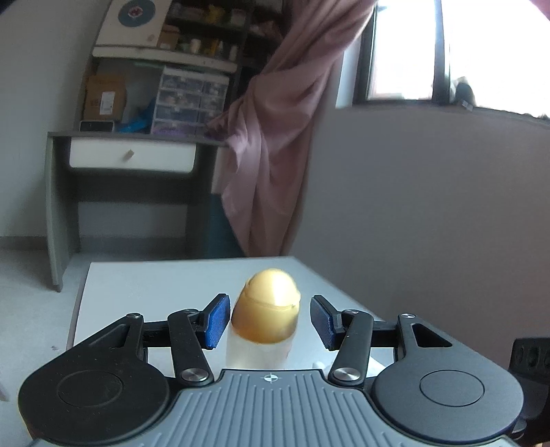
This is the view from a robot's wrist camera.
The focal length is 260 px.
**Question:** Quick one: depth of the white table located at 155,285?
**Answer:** 38.6cm.

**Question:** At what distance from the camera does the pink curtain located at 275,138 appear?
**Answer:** 120.1cm.

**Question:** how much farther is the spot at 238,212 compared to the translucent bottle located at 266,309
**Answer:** 112.5cm.

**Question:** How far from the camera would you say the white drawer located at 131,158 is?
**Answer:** 98.2cm.

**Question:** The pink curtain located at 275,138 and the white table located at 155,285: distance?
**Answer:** 102.3cm.

